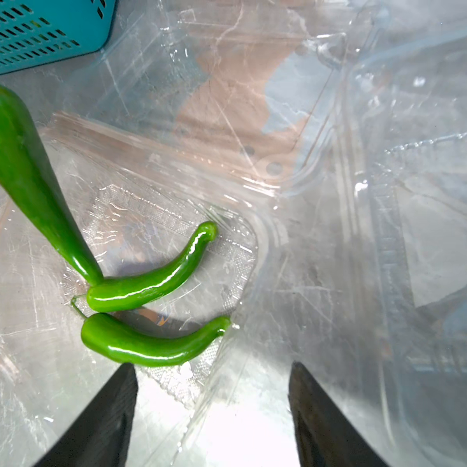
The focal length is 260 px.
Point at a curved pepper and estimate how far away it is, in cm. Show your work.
Position in the image: (108, 336)
Edge pixels: (81, 339), (212, 342)
Size in the image = √((212 − 81)² + (342 − 339)²) = 131 px
Actual size ≈ 8.7 cm
Distance from the camera = focal length × actual size ÷ size in the image = 260 × 8.7 ÷ 131 = 17.3 cm
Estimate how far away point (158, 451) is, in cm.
16.1
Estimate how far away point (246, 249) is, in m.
0.16
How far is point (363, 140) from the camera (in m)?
0.15
